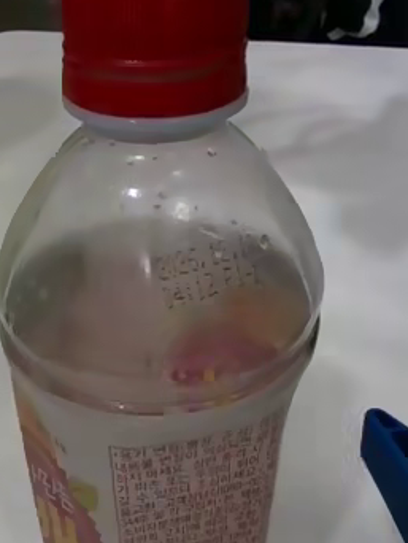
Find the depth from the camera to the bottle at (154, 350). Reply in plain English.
Depth: 4.2 in.
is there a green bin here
No
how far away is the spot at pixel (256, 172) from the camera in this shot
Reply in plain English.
4.4 in, roughly.
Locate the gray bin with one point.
I can't tell, because I don't see any gray bin.
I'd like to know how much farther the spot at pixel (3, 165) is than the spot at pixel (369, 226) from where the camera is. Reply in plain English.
Something like 2.6 in.
